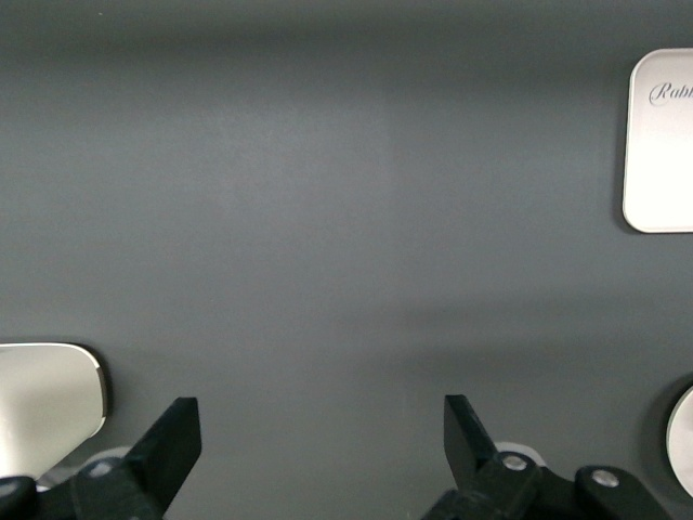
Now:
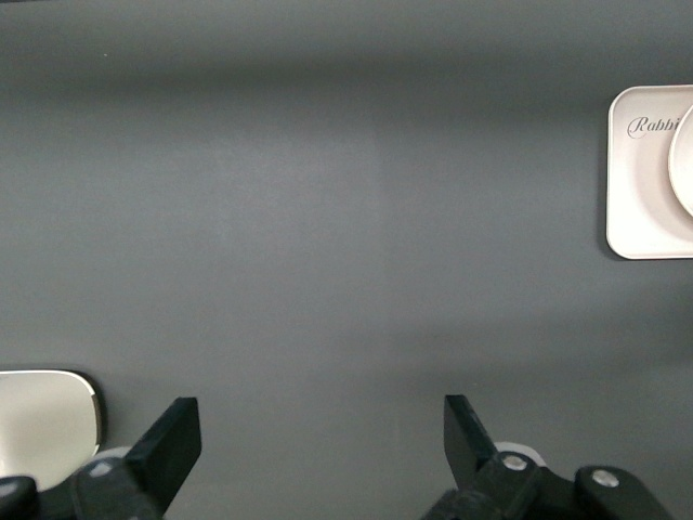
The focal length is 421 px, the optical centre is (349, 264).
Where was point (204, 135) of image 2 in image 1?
[206, 101]
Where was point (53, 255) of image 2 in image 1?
[52, 226]
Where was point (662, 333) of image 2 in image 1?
[675, 308]
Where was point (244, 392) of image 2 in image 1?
[249, 366]
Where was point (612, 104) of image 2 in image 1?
[634, 69]
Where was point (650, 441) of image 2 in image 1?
[658, 416]
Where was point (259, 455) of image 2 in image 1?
[265, 428]
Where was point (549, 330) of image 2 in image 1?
[560, 305]
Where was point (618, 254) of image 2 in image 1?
[634, 227]
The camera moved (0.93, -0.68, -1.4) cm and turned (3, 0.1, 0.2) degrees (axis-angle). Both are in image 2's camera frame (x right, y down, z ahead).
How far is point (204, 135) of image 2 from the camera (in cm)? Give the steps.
Same point in image 1: (206, 101)
Lens distortion: small
Corrected for the turn = (206, 101) rotated by (-3, -0.1, -0.2) degrees = (207, 126)
Shift in y = 126 − 135 = -9 px, too small to triangulate
Estimated depth ≈ 55.2 cm
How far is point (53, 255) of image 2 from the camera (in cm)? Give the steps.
Same point in image 1: (52, 226)
Lens distortion: small
Corrected for the turn = (52, 226) rotated by (-3, -0.1, -0.2) degrees = (52, 249)
Shift in y = 249 − 255 = -6 px, too small to triangulate
Estimated depth ≈ 56.4 cm
